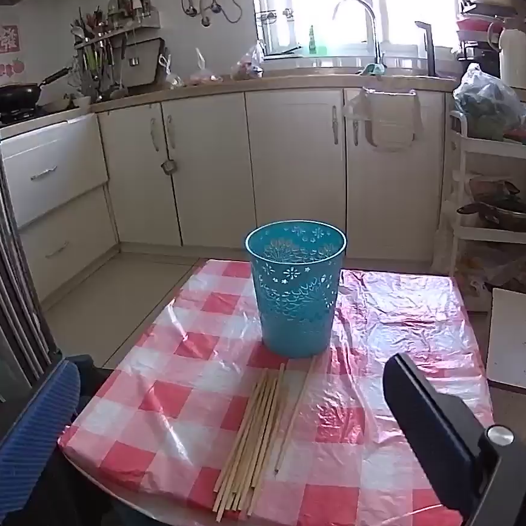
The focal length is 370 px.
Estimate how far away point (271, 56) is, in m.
1.72
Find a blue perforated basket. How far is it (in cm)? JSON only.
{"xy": [293, 278], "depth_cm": 43.1}
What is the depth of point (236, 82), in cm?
130.5
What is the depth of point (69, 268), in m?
1.55
